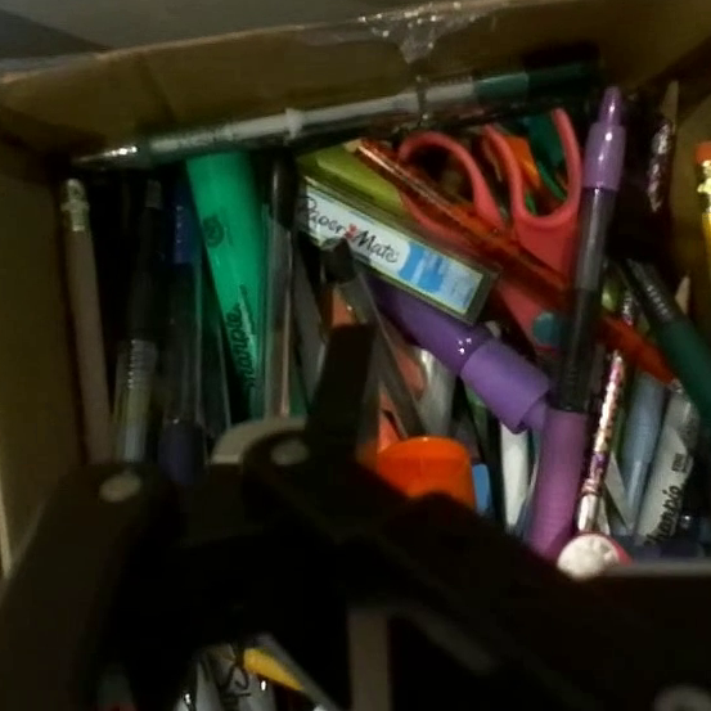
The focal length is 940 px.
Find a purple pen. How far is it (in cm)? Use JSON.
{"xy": [496, 372], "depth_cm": 25.8}
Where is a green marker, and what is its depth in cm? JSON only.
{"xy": [217, 172], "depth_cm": 25.9}
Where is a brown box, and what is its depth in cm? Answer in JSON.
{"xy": [709, 31], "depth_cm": 26.2}
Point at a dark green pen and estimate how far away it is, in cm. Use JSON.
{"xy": [685, 349], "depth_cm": 25.2}
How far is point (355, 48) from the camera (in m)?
0.23
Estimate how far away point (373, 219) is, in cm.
26.0
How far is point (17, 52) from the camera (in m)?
0.26
